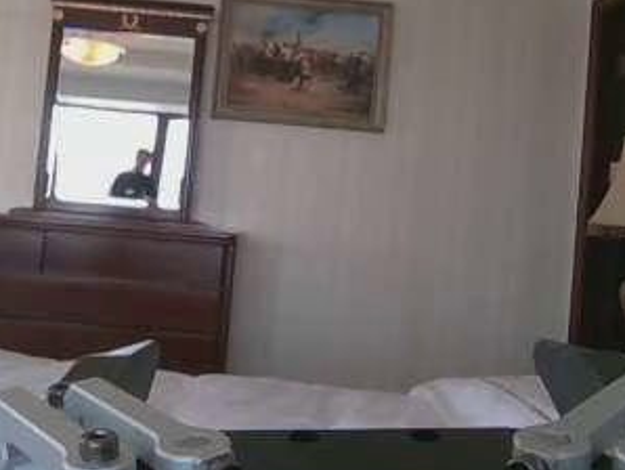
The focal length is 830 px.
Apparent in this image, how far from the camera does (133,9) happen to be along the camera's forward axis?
3654 mm

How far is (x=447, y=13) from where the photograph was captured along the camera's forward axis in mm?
3831

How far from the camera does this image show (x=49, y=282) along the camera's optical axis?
3.281 meters

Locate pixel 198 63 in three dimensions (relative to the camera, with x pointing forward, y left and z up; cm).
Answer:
(372.8, 52.4, 78.3)

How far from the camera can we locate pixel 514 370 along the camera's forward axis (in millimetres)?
3892

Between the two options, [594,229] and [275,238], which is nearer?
[594,229]

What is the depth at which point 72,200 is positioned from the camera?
3.712 metres

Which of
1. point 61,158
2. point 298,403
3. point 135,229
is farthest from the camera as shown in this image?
point 61,158

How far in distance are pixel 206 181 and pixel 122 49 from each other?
2.334ft

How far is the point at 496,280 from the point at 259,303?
1102mm

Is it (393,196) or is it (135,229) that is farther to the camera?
(393,196)

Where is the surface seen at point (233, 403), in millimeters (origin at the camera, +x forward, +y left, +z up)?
(1560, 146, -310)

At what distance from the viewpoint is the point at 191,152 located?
12.266 ft

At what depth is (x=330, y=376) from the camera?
151.31 inches

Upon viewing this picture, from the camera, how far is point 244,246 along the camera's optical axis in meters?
3.804

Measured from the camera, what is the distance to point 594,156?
12.277ft

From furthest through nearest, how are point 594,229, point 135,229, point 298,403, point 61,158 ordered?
point 61,158 → point 135,229 → point 594,229 → point 298,403

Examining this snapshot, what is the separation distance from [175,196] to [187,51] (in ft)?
2.174

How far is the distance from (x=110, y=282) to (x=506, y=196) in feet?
6.033

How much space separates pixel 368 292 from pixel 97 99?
1.516 m

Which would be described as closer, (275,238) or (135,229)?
(135,229)

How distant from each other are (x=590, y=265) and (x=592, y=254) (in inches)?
1.89

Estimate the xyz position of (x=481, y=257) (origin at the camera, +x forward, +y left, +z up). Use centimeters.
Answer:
(387.3, -78.1, -9.7)
